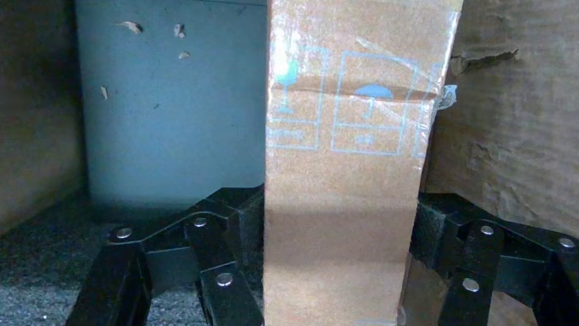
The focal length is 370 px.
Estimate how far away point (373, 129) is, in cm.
12.0
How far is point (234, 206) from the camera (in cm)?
12.2
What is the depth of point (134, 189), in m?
0.311
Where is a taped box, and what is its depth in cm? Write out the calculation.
Location: (347, 122)
Opposite edges: (265, 143), (428, 146)
Apparent size = √((428 − 265)² + (146 − 143)²) = 163 px
Real size ≈ 5.3 cm
Depth = focal length × real size / apparent size = 370 × 5.3 / 163 = 12.0 cm
